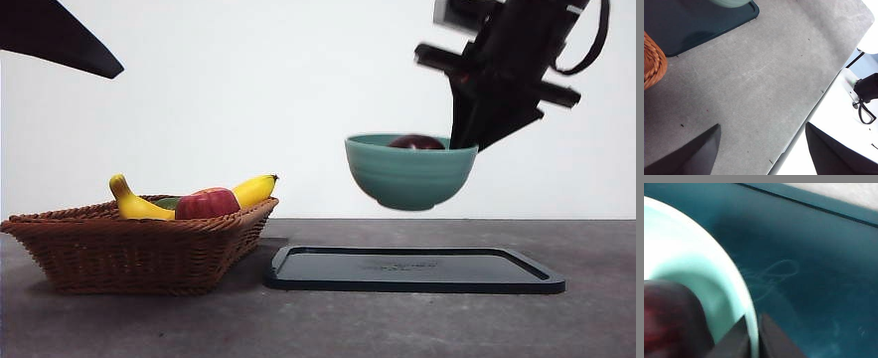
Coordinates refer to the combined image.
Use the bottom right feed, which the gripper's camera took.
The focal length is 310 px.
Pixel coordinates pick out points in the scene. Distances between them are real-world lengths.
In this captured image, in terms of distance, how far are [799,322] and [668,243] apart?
4.92 inches

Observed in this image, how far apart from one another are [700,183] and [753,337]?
0.190m

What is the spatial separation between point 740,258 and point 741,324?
5.31 inches

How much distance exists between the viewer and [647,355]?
0.110 m

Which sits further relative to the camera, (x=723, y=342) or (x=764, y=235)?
(x=764, y=235)

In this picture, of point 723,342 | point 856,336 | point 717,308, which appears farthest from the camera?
point 856,336

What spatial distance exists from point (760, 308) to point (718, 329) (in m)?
0.089

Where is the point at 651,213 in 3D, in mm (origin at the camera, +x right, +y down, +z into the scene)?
(-41, -21, 114)

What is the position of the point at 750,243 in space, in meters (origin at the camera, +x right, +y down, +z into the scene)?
(-0.008, -0.022, 0.244)

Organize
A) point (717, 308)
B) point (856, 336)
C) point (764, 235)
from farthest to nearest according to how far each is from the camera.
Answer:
point (764, 235) → point (856, 336) → point (717, 308)

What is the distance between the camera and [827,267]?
232 mm

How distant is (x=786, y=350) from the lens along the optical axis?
93 mm

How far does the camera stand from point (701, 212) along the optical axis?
255 mm

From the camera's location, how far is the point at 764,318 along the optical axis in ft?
0.384

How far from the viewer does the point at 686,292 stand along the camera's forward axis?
13.6 cm

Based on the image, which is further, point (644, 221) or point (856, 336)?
point (856, 336)

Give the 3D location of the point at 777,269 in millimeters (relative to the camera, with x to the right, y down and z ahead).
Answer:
(12, -1, 238)

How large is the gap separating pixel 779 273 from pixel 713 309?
0.318 ft

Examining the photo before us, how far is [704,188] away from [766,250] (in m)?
0.077

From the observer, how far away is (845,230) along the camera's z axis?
0.235 meters

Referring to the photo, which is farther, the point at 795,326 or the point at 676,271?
the point at 795,326

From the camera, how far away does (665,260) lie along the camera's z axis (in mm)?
144

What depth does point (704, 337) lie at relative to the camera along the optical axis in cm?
13.2
